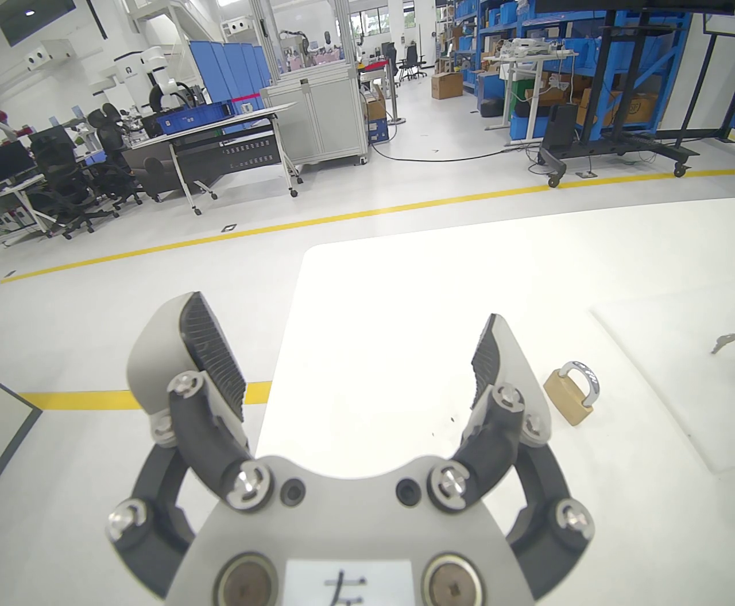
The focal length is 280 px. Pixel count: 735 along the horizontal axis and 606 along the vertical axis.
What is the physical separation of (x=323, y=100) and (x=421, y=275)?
9.407 feet

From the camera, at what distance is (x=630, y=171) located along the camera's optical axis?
6.063 ft

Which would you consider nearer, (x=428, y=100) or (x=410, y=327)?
(x=410, y=327)

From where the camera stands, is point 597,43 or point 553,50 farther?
point 553,50

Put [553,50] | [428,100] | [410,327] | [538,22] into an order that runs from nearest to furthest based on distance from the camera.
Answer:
1. [410,327]
2. [553,50]
3. [538,22]
4. [428,100]

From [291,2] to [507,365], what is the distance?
370.3 centimetres

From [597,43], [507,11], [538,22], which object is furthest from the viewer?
[507,11]

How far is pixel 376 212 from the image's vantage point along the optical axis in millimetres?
2073

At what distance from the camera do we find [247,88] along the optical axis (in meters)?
5.740

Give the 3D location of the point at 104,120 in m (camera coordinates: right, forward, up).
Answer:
(-2.835, 2.832, 2.043)

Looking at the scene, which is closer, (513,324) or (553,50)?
(513,324)

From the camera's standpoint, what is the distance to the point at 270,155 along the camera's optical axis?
96.09 inches

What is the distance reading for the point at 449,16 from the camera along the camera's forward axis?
5.216 metres

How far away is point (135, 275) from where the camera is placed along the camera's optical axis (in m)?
2.030

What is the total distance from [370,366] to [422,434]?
94 millimetres

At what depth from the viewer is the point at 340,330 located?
14.69 inches

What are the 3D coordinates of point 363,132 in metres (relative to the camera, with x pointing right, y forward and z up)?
(0.062, 2.765, 1.730)

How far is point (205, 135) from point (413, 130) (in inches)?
99.30

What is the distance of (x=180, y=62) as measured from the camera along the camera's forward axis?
4790 millimetres

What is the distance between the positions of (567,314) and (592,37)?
3.591 metres

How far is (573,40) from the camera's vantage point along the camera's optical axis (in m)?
2.047

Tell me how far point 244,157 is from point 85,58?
181.44 inches

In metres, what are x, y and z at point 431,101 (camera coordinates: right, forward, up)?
(1.307, 4.697, 3.533)
